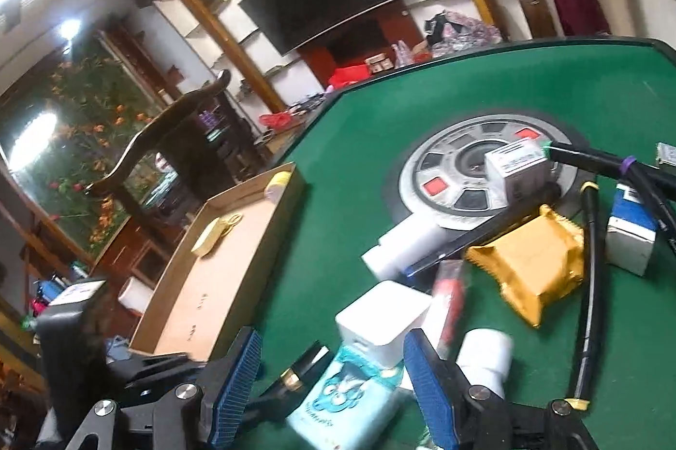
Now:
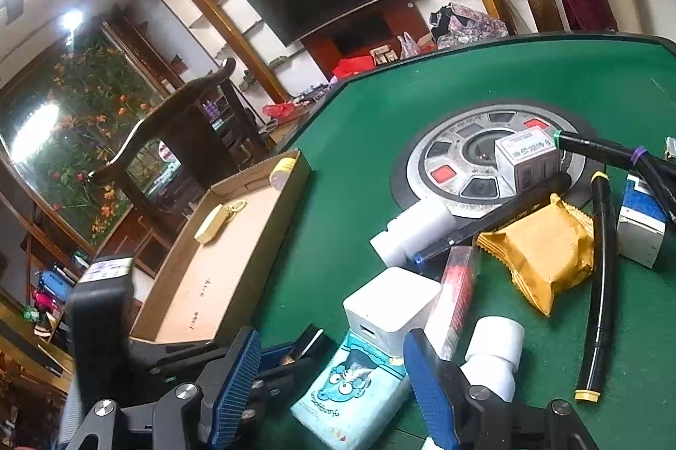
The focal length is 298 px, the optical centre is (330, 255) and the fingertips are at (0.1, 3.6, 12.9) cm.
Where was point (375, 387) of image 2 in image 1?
[367, 398]
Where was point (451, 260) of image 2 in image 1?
[441, 274]
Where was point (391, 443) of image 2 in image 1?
out of view
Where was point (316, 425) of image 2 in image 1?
[311, 434]
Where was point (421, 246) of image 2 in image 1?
[413, 260]
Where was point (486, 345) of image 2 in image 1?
[475, 357]
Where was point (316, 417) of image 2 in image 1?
[311, 427]
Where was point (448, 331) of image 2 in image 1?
[439, 343]
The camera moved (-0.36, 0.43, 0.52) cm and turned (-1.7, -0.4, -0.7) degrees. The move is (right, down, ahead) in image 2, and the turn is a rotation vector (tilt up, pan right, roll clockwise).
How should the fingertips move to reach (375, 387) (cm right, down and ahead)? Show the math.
Match in image 1: (367, 398)
Lens distortion: small
With the camera's turn undone = (367, 398) rotated by (1.7, 0.4, 0.7) degrees = (367, 388)
Disparity in x = 367 - 375 = -8 px, too small to triangulate
Estimated depth ≈ 15.5 cm
Right of the camera ≈ 2.5 cm
Down from the camera ≈ 7.4 cm
From the fingertips = (right, down, depth) - fingertips = (2.5, 7.4, 15.5) - (0.1, 3.6, 12.9) = (2.4, 3.8, 2.6) cm
Is that point where the fingertips would close? no
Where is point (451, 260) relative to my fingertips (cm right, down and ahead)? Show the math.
Match in image 1: (441, 274)
Lens distortion: small
With the camera's turn undone = (441, 274) rotated by (1.7, 0.4, 0.7) degrees = (443, 267)
Disparity in x = 443 - 451 = -8 px, too small to triangulate
Estimated depth ≈ 17.5 cm
Right of the camera ≈ 7.5 cm
Down from the camera ≈ 0.3 cm
From the fingertips = (right, down, depth) - fingertips = (7.5, 0.3, 17.5) - (0.1, 3.6, 12.9) = (7.4, -3.3, 4.6) cm
Is that point where the fingertips would close? no
